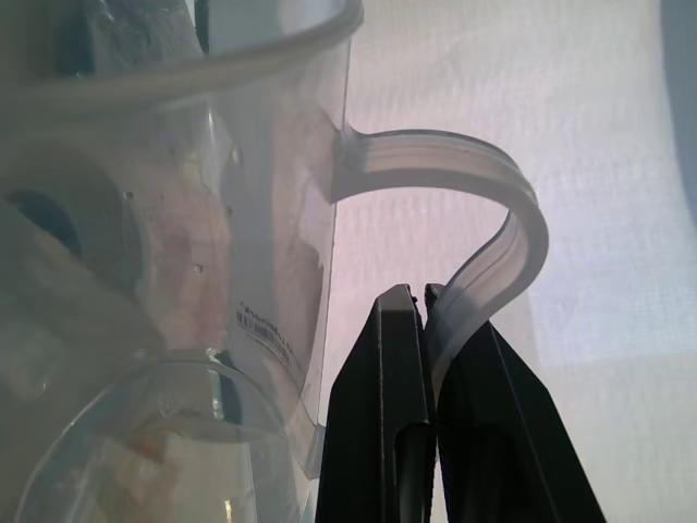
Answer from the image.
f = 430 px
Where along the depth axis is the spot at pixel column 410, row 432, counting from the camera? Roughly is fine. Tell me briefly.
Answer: Looks like 6 cm.
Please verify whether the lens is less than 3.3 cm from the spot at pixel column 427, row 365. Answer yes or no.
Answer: no
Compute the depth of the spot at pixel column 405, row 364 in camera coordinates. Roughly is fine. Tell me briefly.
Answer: I'd estimate 7 cm.
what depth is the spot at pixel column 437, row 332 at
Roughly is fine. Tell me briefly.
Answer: About 7 cm.
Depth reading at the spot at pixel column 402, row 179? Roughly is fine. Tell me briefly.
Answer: 8 cm, roughly.
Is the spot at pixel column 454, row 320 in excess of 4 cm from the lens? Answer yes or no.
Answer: yes
